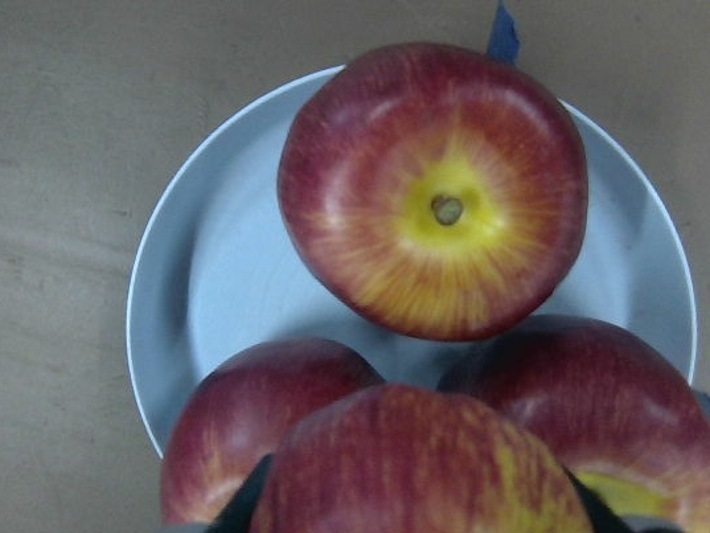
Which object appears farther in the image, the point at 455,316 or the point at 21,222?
the point at 21,222

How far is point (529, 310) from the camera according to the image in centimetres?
14.3

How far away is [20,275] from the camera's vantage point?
224 millimetres

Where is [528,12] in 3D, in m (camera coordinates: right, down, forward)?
(0.054, -0.079, 0.190)

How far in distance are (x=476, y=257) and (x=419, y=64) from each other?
4.4 centimetres

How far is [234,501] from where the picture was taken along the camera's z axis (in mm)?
118

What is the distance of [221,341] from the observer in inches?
8.55

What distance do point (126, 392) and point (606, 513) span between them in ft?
0.574

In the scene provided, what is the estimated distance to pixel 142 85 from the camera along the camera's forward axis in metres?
0.205

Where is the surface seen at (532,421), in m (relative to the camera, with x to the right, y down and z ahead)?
(0.043, 0.038, 0.149)

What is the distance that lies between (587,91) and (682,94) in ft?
0.097

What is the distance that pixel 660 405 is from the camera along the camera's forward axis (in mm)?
147

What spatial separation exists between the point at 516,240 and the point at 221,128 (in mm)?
96

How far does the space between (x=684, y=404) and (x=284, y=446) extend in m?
0.098

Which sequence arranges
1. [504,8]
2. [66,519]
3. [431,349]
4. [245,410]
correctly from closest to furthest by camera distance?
[245,410] < [504,8] < [431,349] < [66,519]

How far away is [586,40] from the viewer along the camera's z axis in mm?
191

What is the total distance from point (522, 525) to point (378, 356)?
117mm

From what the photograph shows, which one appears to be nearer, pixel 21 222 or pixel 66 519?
pixel 21 222

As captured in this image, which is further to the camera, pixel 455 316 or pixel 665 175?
pixel 665 175

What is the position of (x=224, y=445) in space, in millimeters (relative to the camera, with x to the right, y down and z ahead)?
(-34, 46, 160)

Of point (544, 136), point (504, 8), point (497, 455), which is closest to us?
point (497, 455)

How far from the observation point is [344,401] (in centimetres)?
12.2

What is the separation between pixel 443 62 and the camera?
0.442 feet
